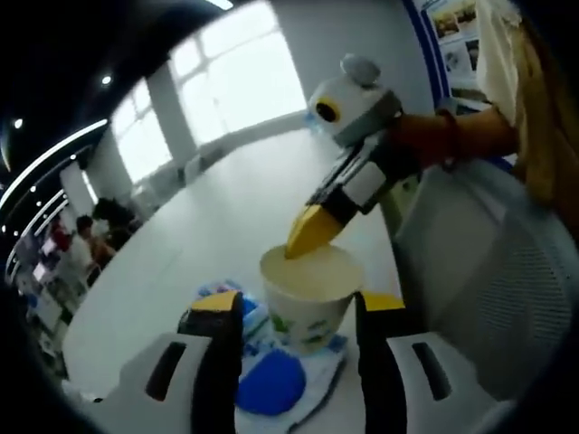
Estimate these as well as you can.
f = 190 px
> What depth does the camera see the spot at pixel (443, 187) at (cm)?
about 19.8 centimeters
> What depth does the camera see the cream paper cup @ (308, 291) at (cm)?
about 10.9 centimeters
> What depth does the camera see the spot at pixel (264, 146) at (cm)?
about 157.6 centimeters
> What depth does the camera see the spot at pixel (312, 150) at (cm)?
about 98.6 centimeters
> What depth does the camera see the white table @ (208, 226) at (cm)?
about 58.3 centimeters
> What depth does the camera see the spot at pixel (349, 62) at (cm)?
about 13.2 centimeters
